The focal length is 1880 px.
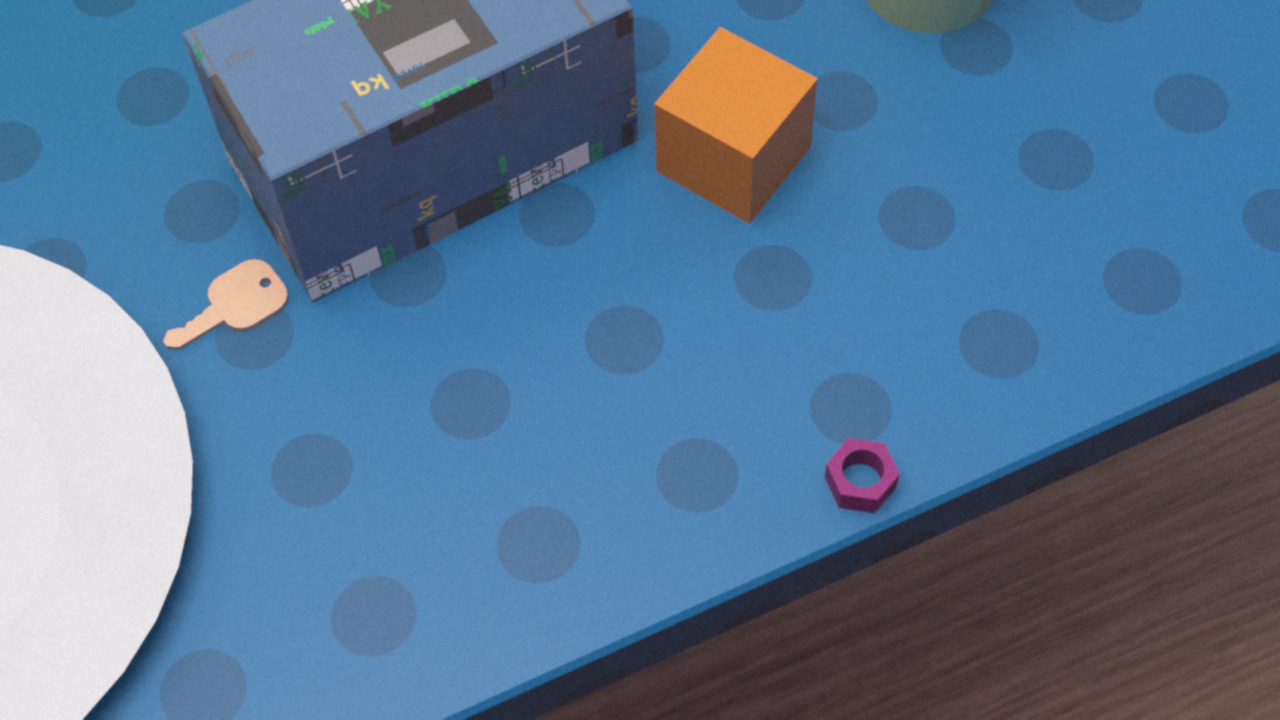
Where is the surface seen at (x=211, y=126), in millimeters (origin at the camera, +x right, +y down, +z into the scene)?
(-148, -81, 650)

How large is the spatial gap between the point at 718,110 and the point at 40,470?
0.240m

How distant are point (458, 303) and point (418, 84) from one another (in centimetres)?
7.9

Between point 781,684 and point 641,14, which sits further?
point 781,684

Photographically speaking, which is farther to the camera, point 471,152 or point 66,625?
point 471,152

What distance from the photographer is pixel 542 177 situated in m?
0.628

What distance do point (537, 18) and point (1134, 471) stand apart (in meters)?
0.789

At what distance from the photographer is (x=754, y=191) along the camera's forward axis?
61.1 cm

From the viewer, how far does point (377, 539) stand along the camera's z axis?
0.573m

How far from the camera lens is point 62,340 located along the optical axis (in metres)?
0.596

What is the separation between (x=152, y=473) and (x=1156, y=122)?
0.351m

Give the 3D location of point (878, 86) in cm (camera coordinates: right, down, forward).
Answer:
(8.2, -9.5, 65.2)

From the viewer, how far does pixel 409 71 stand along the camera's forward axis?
570 millimetres

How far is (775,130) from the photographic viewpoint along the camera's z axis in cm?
59.7

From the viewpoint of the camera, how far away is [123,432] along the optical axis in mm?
580

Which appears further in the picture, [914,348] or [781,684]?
[781,684]

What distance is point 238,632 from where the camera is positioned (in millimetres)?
559
